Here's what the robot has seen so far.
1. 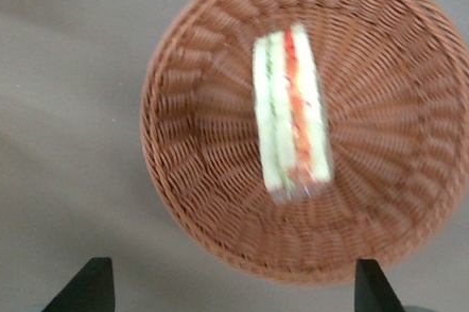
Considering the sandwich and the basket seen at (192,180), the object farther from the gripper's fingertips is the basket.
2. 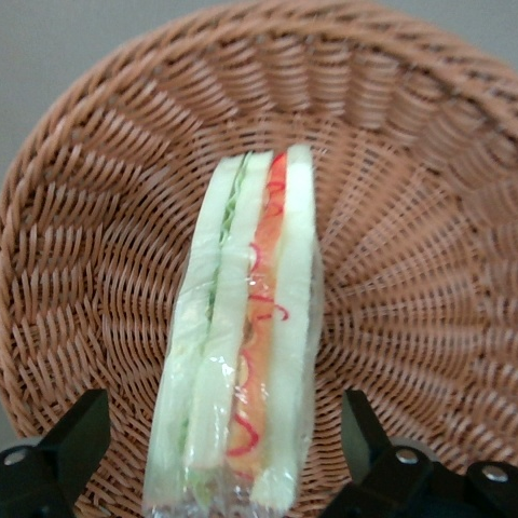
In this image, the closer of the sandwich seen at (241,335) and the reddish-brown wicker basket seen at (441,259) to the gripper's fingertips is the sandwich.
